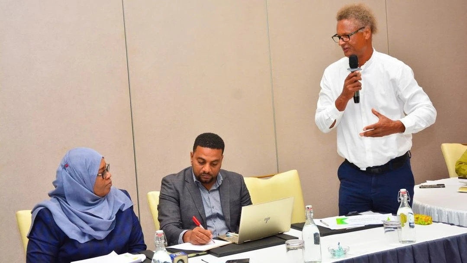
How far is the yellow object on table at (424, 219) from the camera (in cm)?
230.7
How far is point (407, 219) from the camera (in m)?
2.00
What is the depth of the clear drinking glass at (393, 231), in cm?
203.1
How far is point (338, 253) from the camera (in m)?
1.90
